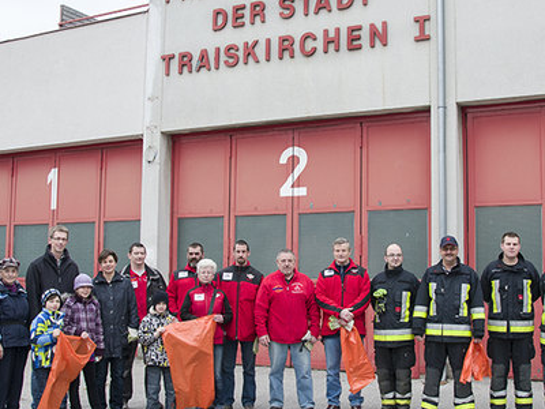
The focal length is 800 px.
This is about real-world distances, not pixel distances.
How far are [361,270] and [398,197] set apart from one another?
135 inches

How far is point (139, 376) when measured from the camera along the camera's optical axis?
11749 mm

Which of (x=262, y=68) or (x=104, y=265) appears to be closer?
(x=104, y=265)

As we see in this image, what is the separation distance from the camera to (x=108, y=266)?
8.51 metres

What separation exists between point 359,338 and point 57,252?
339 cm

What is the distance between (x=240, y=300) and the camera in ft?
29.0

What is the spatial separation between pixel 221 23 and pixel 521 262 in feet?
23.3

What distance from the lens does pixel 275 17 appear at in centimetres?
1287

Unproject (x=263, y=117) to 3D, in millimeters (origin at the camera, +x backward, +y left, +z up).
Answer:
(-12831, 143, 1398)

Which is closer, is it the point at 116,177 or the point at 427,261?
the point at 427,261

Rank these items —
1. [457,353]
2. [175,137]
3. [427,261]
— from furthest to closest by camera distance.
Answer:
[175,137], [427,261], [457,353]

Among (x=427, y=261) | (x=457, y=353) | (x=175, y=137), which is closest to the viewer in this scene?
(x=457, y=353)

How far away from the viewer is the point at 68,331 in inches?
320

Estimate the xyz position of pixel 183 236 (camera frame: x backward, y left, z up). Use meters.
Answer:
(-13.83, 1.55, -0.55)

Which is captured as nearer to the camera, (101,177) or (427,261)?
(427,261)

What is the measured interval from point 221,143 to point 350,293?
18.2 feet

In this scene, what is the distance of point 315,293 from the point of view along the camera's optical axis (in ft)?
28.8

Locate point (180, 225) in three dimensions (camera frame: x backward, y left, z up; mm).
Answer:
(-13876, 1600, -367)

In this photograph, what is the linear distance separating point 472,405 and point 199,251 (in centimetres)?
352

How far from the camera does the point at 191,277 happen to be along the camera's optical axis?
896 centimetres

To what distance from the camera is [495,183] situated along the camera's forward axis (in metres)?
11.4

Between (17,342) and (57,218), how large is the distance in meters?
7.52

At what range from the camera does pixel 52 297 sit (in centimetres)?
816
